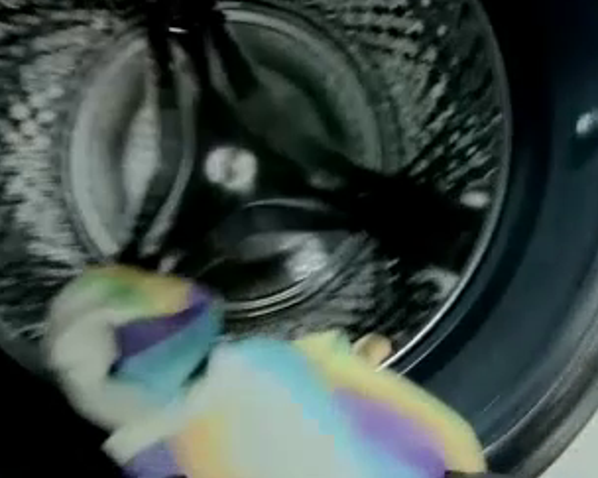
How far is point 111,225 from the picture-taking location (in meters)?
0.437

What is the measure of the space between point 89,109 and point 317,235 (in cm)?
41.5

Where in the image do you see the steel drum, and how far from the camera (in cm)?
[217,130], 47.6 cm

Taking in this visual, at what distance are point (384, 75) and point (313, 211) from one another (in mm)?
244

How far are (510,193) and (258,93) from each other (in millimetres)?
412

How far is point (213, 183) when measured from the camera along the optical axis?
1.635 ft

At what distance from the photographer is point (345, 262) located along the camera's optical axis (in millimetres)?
554

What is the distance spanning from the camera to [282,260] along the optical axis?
54.9cm

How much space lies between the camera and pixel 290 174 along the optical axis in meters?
0.523

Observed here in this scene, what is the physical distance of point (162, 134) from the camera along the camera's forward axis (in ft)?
1.441

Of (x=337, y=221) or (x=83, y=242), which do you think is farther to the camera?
(x=337, y=221)

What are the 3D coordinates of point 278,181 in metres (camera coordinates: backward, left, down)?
(-0.523, 0.035, -0.097)

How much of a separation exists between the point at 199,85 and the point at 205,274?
302mm

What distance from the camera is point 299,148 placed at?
514mm

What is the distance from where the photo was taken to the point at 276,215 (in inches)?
21.00

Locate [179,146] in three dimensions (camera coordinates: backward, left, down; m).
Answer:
(-0.450, 0.176, -0.144)
